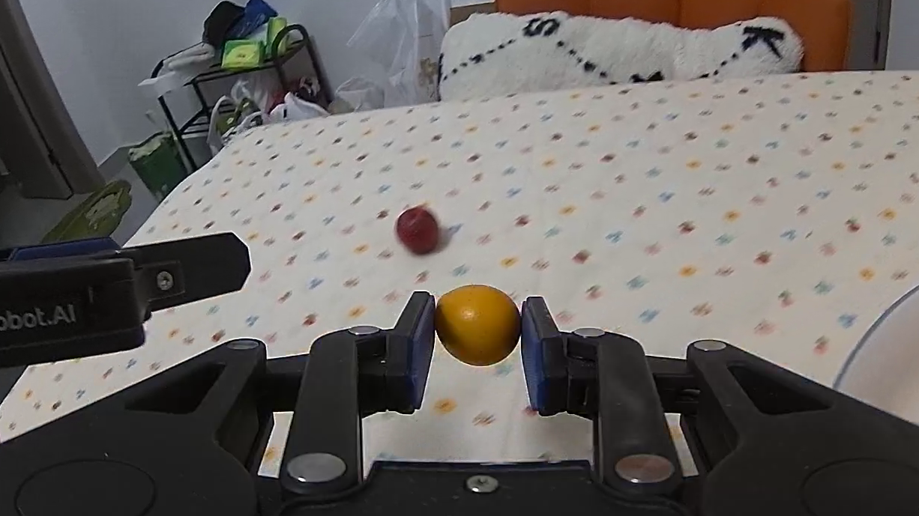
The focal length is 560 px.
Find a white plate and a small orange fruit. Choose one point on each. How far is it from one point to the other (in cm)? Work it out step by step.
White plate: pixel (905, 366), depth ≈ 14.2 cm
Small orange fruit: pixel (475, 315), depth ≈ 13.4 cm
Offset across the image ≈ 14.9 cm
Depth offset = 14.2 − 13.4 = 0.8 cm
Total distance = √(offset across the image² + depth offset²) = √(14.9² + 0.8²) = 14.9 cm
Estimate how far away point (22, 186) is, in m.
2.345
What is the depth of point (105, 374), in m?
0.257
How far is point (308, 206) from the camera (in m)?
0.362
